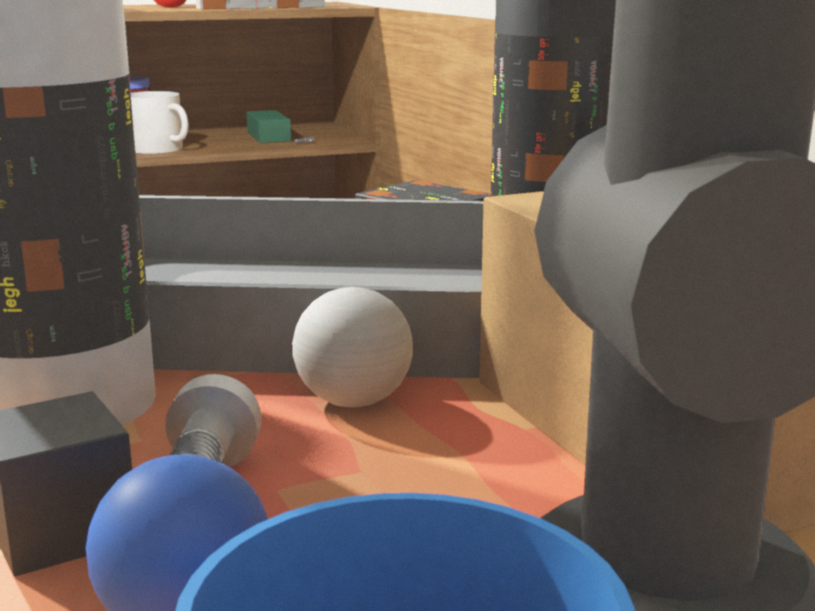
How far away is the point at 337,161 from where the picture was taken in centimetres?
198.4

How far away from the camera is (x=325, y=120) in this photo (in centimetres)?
197.1

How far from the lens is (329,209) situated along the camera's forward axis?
717 mm

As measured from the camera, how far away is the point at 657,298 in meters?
0.25

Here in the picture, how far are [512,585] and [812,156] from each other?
123.94 inches

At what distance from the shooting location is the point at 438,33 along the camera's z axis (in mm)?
1501

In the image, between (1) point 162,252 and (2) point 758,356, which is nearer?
(2) point 758,356

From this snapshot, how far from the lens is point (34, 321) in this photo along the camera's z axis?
1.467 feet

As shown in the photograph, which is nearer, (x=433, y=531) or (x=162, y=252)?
(x=433, y=531)

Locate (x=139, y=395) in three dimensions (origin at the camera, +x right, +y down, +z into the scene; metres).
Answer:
(-0.125, 0.042, 0.490)

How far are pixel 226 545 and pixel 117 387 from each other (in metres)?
0.26

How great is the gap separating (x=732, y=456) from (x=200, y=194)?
5.697ft

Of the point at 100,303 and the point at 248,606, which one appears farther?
the point at 100,303

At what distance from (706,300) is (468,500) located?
74mm

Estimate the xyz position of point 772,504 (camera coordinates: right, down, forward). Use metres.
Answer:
(0.133, 0.073, 0.384)

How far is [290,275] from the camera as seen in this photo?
698 mm

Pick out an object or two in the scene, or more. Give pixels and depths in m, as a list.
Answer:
- ball [352,347]: 0.469 m

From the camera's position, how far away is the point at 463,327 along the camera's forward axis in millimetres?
527
